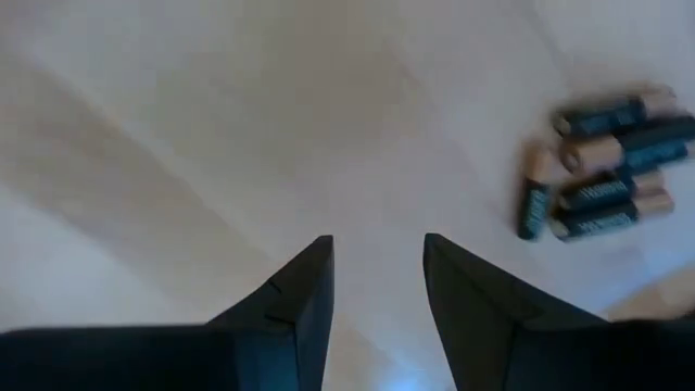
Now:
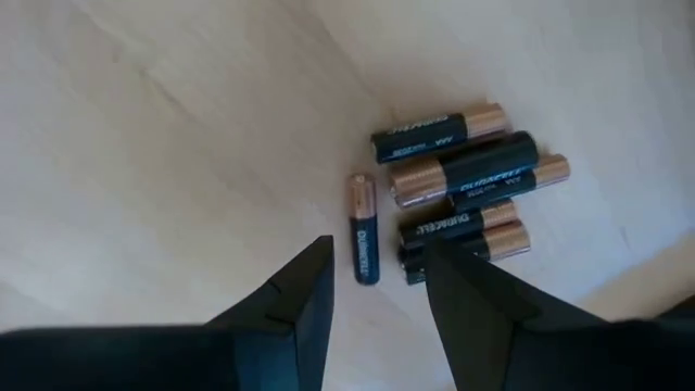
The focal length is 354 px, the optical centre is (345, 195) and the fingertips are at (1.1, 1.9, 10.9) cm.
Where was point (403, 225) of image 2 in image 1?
[566, 188]
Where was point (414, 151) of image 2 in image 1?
[598, 127]
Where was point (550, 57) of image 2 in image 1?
out of view
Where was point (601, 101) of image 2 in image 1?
out of view
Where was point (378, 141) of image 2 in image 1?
[570, 118]
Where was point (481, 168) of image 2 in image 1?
[645, 144]
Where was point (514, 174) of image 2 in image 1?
[670, 149]
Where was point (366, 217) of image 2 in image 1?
[540, 180]
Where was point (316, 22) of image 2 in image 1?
[539, 15]
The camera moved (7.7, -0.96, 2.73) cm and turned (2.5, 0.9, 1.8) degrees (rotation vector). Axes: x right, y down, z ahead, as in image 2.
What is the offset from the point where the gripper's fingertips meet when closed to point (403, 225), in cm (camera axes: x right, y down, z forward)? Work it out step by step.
Same point in image 1: (566, 188)
Lens distortion: small
Without the rotation = (566, 188) rotated by (-2.5, -0.9, -1.8) degrees = (558, 197)
Parallax in x = 558 − 403 = 155 px
Pixels from centre = 558 − 345 = 213 px
Depth = (focal length × move right − pixels from centre × move ahead) ÷ parallax = (354 × 7.7 − 213 × 2.73) ÷ 155 = (2725.8 − 581.49) ÷ 155 = 2144.31 ÷ 155 = 13.8 cm
Right of the camera = (x − centre x) × depth ÷ focal length = (403 − 345) × 13.8 ÷ 354 = 2.3 cm
Down from the camera = (y − centre y) × depth ÷ focal length = (225 − 195) × 13.8 ÷ 354 = 1.2 cm
Offset = (right, down, depth) − fingertips = (2.3, 1.2, 13.8) − (1.1, 1.9, 10.9) = (1.2, -0.7, 2.9) cm
Between the fingers? no
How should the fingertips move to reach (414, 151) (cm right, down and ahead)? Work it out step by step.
Same point in image 1: (598, 127)
Lens distortion: small
Without the rotation = (598, 127) rotated by (-2.5, -0.9, -1.8) degrees = (586, 136)
Parallax in x = 586 − 414 = 172 px
Pixels from centre = 586 − 345 = 241 px
Depth = (focal length × move right − pixels from centre × move ahead) ÷ parallax = (354 × 7.7 − 241 × 2.73) ÷ 172 = (2725.8 − 657.93) ÷ 172 = 2067.87 ÷ 172 = 12.0 cm
Right of the camera = (x − centre x) × depth ÷ focal length = (414 − 345) × 12.0 ÷ 354 = 2.3 cm
Down from the camera = (y − centre y) × depth ÷ focal length = (151 − 195) × 12.0 ÷ 354 = -1.5 cm
Offset = (right, down, depth) − fingertips = (2.3, -1.5, 12.0) − (1.1, 1.9, 10.9) = (1.2, -3.4, 1.1) cm
Between the fingers? no
